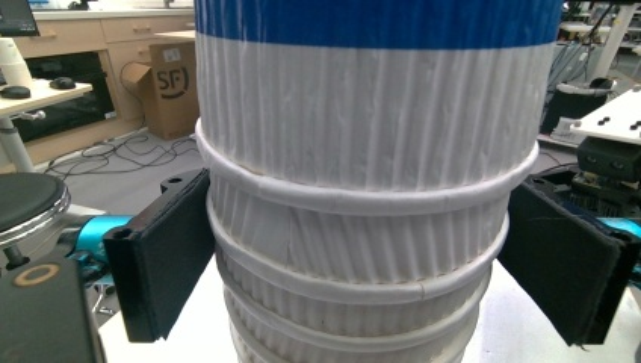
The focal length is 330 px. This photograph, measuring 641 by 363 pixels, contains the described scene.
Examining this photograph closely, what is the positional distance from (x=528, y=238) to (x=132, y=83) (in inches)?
105.88

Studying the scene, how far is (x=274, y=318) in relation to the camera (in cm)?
6.2

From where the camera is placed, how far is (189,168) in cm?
204.5

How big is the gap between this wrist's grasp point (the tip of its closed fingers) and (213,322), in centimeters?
32.4

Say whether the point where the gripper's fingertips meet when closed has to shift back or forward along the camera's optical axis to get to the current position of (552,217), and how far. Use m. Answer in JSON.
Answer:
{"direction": "back", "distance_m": 0.039}

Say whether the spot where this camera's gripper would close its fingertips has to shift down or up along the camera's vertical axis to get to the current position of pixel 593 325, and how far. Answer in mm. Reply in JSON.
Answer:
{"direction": "down", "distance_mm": 22}

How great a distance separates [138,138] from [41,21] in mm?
861

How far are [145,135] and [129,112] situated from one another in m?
0.210

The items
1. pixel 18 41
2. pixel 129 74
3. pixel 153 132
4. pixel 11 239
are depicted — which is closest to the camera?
pixel 11 239

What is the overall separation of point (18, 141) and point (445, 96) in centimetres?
186.1

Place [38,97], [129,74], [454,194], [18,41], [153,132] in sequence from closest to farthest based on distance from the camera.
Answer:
[454,194] → [38,97] → [18,41] → [129,74] → [153,132]

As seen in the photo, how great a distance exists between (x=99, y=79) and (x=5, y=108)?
145.2cm

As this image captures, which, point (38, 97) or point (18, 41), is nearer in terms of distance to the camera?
point (38, 97)

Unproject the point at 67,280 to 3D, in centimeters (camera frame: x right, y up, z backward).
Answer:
(-4.7, -1.8, -6.0)

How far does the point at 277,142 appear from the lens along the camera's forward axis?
0.048 meters

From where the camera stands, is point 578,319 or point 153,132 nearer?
point 578,319

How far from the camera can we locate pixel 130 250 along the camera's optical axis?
0.062 metres

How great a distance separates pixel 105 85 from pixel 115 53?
237 mm

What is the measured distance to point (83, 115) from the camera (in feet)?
7.436

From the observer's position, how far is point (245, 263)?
0.059 metres

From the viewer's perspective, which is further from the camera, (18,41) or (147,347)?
(18,41)

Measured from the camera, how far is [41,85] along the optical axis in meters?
1.253

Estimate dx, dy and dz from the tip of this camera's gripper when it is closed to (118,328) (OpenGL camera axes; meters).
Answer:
(-0.236, -0.157, -0.251)

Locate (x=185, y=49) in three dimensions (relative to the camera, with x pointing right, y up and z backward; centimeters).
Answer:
(-93.8, 91.6, -225.9)

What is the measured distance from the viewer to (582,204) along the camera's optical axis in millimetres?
286

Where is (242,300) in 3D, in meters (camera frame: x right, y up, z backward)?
(-0.016, -0.024, -0.067)

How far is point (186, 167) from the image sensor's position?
2.061 meters
